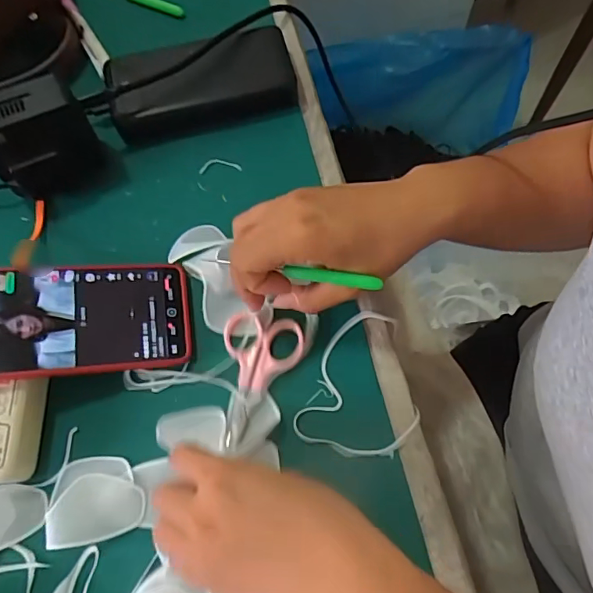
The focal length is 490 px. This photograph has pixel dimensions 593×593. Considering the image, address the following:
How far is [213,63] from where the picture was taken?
1.340 feet

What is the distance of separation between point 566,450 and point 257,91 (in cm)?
34.9

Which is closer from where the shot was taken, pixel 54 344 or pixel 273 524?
pixel 273 524

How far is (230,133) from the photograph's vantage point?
429mm

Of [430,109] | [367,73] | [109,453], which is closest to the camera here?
[109,453]

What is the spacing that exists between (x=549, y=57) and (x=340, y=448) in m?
1.79

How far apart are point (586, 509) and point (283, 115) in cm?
36.7

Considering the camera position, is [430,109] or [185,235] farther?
[430,109]

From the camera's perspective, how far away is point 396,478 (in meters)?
0.32

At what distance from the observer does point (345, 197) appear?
0.30 meters

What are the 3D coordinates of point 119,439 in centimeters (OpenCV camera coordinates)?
(-12.4, 10.1, 34.6)

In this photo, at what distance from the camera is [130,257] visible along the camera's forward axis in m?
0.39

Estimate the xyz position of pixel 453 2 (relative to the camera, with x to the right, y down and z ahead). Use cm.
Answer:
(46.9, -87.4, 148.1)

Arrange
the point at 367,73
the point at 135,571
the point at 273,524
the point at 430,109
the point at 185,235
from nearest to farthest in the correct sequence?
1. the point at 273,524
2. the point at 135,571
3. the point at 185,235
4. the point at 367,73
5. the point at 430,109

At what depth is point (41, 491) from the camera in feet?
1.10

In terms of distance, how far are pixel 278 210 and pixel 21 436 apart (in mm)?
221

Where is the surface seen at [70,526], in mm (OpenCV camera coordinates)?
(-145, 148, 315)

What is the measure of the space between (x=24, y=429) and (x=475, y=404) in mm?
371

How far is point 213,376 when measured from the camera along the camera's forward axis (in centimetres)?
35.5

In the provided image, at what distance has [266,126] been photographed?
43.3 centimetres

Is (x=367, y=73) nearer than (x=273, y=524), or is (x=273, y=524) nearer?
(x=273, y=524)

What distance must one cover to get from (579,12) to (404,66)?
3.332 ft

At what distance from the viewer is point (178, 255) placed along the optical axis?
1.228 ft
